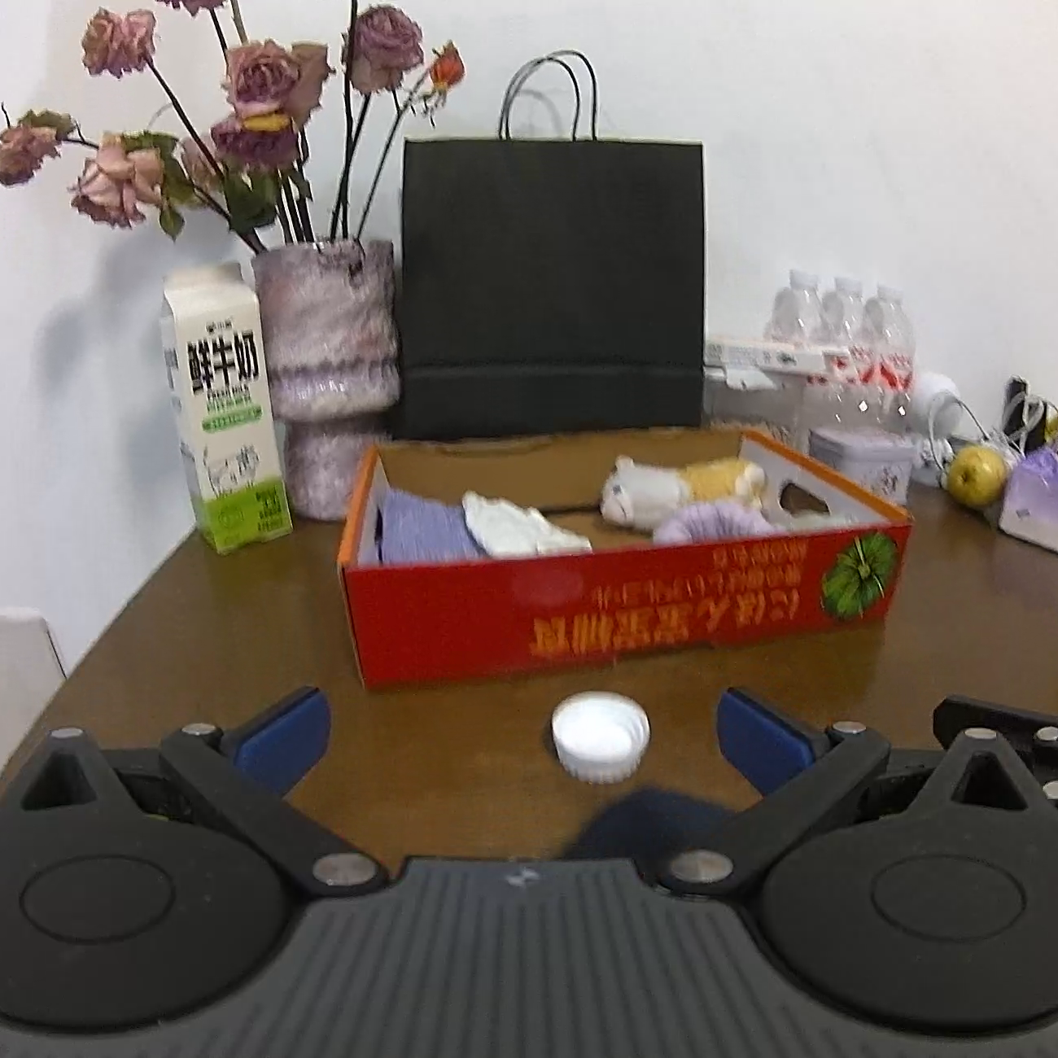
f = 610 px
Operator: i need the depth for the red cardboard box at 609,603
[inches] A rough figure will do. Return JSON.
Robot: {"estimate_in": 12}
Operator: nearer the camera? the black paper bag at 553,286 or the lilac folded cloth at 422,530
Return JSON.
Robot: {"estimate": "lilac folded cloth"}
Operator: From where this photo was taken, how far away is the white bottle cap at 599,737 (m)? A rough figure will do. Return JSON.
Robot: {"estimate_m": 0.24}
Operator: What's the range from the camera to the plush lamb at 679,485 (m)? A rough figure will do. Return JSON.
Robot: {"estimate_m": 0.44}
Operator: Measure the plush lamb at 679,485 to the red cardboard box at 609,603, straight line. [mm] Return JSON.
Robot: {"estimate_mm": 178}
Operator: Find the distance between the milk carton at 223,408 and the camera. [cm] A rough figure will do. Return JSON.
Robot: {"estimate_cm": 43}
